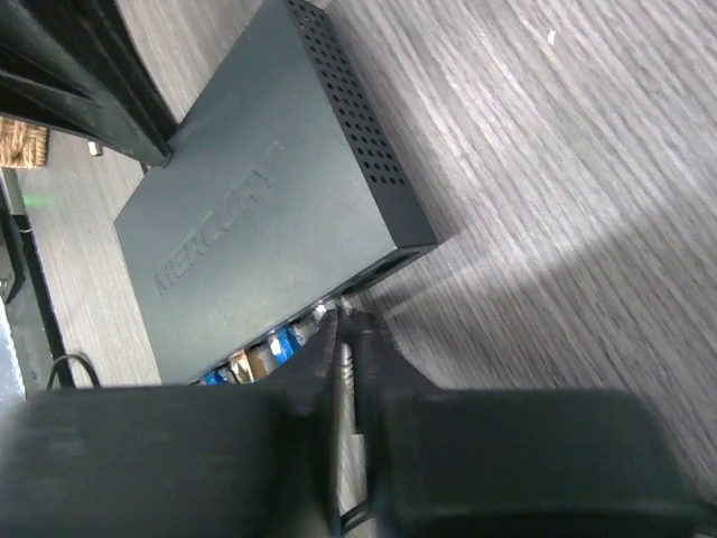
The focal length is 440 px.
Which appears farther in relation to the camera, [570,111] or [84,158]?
[84,158]

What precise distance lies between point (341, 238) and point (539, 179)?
5.9 cm

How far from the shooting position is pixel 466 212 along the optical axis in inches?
5.31

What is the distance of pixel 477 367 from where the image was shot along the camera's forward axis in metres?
0.138

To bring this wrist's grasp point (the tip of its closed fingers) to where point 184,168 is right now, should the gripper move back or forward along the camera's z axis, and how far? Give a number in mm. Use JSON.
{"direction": "forward", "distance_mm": 37}

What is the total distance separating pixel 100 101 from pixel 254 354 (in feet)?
0.372

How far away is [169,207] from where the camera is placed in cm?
19.6

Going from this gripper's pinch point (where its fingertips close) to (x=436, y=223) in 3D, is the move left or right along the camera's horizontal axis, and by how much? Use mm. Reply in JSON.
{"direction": "right", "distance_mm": 27}

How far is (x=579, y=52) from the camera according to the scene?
11.1cm

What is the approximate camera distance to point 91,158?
0.315 meters

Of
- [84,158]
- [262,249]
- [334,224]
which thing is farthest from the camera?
[84,158]

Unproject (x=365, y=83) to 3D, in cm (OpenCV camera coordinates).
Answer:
(0.2, -6.5, 15.4)

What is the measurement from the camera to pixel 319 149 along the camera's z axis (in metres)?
0.137

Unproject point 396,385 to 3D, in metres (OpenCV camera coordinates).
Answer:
(0.007, 0.022, 0.083)

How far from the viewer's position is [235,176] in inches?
6.48

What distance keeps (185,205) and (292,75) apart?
79mm

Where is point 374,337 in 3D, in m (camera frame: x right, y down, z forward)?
(0.004, 0.019, 0.121)

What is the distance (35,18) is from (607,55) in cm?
15.7

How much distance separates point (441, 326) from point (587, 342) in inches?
1.73

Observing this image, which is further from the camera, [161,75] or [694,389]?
[161,75]

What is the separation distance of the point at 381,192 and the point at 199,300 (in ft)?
0.328

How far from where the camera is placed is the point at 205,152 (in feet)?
0.576

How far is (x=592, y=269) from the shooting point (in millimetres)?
114

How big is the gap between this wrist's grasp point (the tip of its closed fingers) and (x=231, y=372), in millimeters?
71

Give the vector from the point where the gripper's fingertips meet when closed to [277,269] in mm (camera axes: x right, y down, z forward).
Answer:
(-26, -18, 4)

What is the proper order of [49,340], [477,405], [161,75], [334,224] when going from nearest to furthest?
[477,405], [334,224], [161,75], [49,340]

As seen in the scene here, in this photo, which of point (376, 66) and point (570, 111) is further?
point (376, 66)
